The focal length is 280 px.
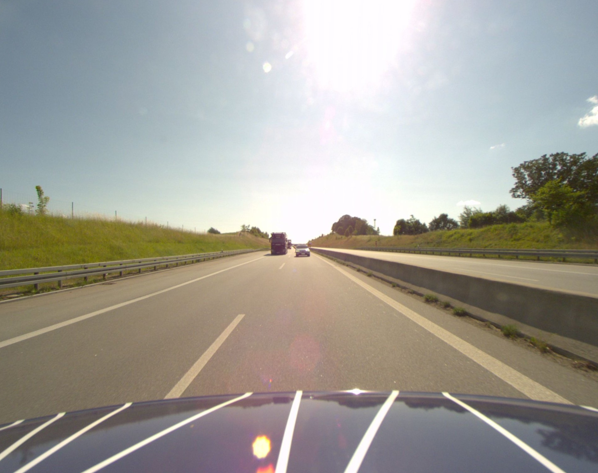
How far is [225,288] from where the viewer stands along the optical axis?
11.1m

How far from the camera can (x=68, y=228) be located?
18.3 meters

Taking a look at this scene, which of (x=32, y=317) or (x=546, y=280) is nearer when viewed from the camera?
(x=32, y=317)

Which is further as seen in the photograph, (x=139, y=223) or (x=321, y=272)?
(x=139, y=223)

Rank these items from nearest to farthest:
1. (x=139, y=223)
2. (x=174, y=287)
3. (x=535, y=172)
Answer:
(x=174, y=287)
(x=139, y=223)
(x=535, y=172)

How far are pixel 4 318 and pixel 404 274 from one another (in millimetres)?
11602

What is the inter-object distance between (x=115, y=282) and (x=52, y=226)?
24.2ft

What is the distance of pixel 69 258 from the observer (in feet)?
50.2

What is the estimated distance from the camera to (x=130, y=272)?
17.5m

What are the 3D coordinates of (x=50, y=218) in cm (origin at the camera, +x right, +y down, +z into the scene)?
(-1593, -113, 1833)

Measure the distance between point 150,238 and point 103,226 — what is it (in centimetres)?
466

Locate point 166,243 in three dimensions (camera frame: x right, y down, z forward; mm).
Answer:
(-13996, 774, 29921)

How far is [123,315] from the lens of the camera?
7323 millimetres

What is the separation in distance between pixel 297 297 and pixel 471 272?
12.0 metres

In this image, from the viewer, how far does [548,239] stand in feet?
78.8

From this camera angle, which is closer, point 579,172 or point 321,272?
point 321,272

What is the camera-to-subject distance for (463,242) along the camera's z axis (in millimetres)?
36559

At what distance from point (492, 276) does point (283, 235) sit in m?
35.4

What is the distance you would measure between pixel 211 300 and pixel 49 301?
233 inches

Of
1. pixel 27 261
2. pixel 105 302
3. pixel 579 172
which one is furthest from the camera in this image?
pixel 579 172

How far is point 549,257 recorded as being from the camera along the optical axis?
20.1 metres

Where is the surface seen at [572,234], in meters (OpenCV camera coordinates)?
(21.29, -0.08, 22.14)

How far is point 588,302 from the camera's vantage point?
790 cm
